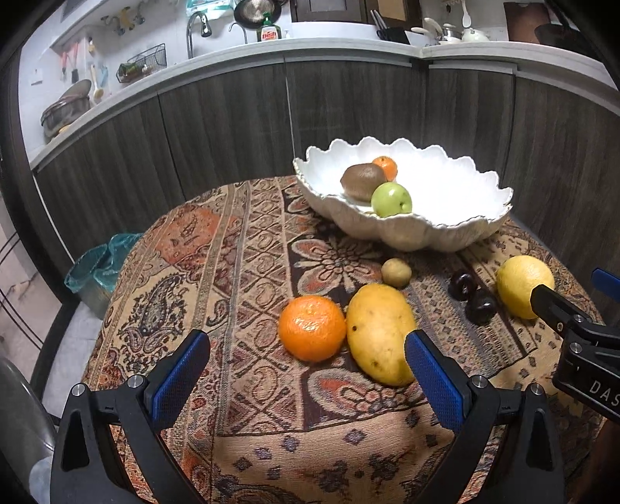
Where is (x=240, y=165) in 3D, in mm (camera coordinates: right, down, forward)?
(-214, -311, 693)

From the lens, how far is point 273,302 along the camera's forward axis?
199 mm

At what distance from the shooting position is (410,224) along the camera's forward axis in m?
0.17

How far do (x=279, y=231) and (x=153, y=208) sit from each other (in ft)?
2.39

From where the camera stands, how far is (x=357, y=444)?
10.8 cm

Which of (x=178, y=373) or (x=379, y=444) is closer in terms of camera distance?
(x=178, y=373)

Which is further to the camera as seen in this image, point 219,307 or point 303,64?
point 303,64

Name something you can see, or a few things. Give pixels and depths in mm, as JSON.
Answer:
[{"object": "mango", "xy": [380, 333], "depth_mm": 136}, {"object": "small tan fruit", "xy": [396, 272], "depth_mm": 193}, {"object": "green apple", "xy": [391, 200], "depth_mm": 236}, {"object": "kiwi", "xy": [362, 181], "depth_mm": 279}, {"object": "white scalloped bowl", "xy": [457, 229], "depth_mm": 165}, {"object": "round table", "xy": [217, 279], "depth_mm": 223}]

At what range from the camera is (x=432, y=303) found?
7.27 inches

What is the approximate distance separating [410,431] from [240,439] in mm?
104

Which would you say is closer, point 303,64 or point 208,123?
point 303,64

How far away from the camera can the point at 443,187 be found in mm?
317

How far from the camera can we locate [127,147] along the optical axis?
1.872 feet

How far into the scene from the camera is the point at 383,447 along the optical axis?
10.3 cm

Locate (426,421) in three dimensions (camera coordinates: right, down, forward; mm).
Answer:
(75, 99, 112)

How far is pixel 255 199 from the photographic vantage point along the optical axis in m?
0.35

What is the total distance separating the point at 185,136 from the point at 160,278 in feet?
1.96

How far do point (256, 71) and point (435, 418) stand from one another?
30.92 inches
